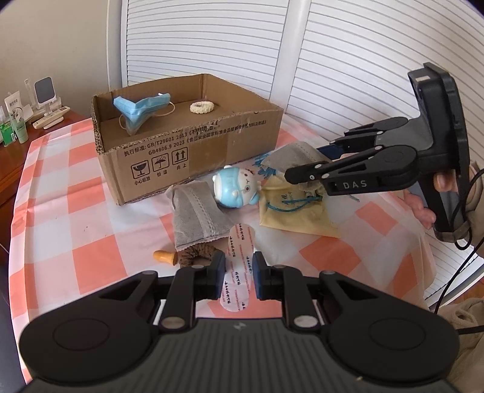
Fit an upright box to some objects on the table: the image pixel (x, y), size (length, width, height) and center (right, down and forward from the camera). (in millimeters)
- blue and white toy: [234, 187], [51, 31, 41], [-6, -4, 251] mm

